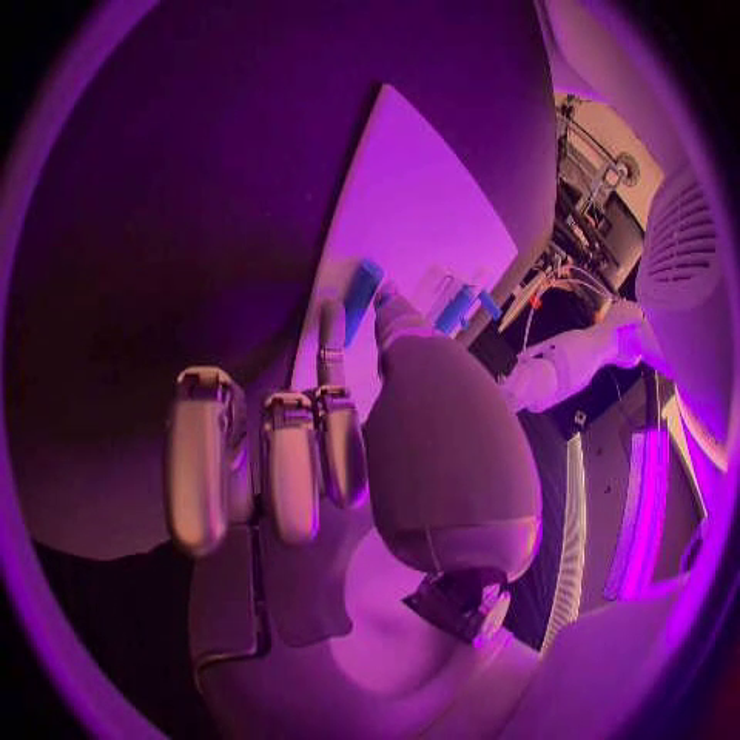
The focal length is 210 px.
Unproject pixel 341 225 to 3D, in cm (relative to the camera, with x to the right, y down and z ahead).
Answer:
(-1.1, -5.6, 9.2)

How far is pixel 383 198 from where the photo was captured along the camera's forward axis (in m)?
0.093

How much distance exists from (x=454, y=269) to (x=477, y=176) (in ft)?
0.286

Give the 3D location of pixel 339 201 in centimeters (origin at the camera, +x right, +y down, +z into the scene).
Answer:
(-1.1, -6.2, 8.2)

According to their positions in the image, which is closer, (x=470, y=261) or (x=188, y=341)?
(x=188, y=341)

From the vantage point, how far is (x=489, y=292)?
359 mm

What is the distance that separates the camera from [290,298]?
0.108m

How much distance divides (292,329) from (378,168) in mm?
88

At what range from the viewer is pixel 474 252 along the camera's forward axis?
0.198 meters

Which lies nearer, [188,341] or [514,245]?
[188,341]

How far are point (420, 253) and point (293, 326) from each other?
0.102 meters

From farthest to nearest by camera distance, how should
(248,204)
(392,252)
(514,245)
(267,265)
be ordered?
(514,245)
(392,252)
(267,265)
(248,204)

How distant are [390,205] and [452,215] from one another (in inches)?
2.61

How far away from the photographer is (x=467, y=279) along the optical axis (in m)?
0.240

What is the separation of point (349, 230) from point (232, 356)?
87 millimetres

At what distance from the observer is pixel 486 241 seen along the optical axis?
0.197 metres

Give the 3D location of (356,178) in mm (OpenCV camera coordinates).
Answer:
(-4, -68, 77)

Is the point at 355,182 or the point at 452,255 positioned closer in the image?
the point at 355,182

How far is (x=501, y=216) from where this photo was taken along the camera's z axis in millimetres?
179

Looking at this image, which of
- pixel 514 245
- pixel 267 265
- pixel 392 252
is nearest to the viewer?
pixel 267 265

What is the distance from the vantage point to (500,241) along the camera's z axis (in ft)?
0.729

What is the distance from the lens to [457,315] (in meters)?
0.211

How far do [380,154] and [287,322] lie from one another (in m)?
0.089
